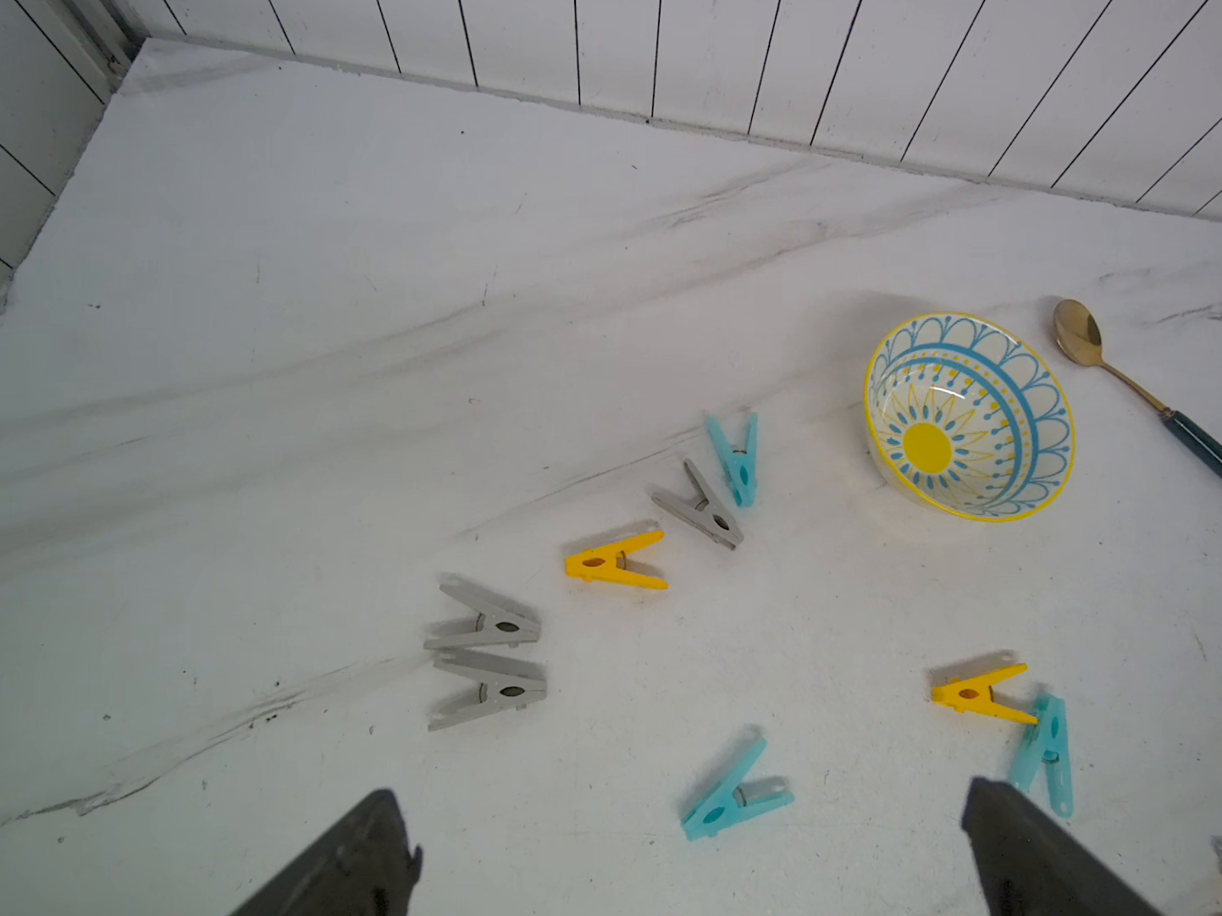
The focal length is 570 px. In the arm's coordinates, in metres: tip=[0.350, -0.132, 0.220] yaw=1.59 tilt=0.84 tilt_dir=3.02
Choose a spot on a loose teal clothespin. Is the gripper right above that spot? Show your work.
Loose teal clothespin: pixel (736, 795)
Going straight down, the gripper lands at: (608, 746)
Error right in the picture ≈ 0.064 m
Error up in the picture ≈ -0.021 m
Picture right, in the arm's axes = (cos(yaw), sin(yaw)) = (cos(1.59), sin(1.59)) = (-0.019, 1.000)
Picture up, in the arm's axes = (-sin(yaw), cos(yaw)) = (-1.000, -0.019)
Move = error right · picture right + error up · picture up = 0.064 · (-0.019, 1.000) + (-0.021) · (-1.000, -0.019) = (0.020, 0.064) m
New position = tip + move = (0.350, -0.132) + (0.020, 0.064) = (0.370, -0.068) m
Length of the move = √(0.020² + 0.064²) = 0.067 m
Lined up (within 0.02 m)? 0.067 ≥ 0.02, so no
